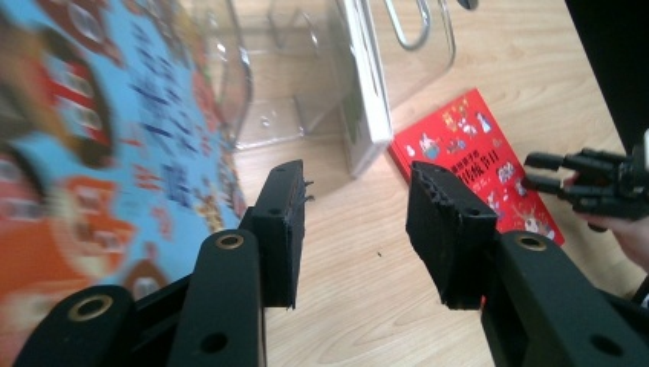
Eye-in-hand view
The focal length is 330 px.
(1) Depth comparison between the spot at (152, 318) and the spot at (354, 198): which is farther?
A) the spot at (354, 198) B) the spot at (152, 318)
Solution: A
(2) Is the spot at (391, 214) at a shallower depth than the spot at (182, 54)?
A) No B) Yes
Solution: A
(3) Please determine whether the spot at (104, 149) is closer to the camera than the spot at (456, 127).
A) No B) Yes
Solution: B
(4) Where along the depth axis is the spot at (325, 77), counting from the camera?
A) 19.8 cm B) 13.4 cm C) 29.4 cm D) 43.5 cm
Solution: C
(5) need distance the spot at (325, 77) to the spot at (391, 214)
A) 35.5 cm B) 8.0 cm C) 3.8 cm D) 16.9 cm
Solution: D
